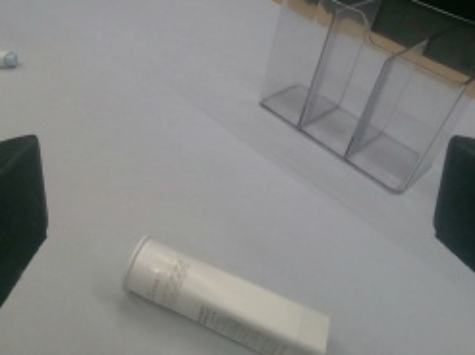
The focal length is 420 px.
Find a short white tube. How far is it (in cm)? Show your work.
Location: (242, 311)
Edge pixels: (217, 331), (240, 278)
Span in the image = √((240 - 217)² + (331 - 278)²) = 58 px
True span ≈ 2.4 cm
Depth = focal length · true span / span in the image = 420 · 2.4 / 58 = 17.4 cm
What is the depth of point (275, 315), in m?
0.17
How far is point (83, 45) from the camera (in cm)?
38.1
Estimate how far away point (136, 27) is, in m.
0.42
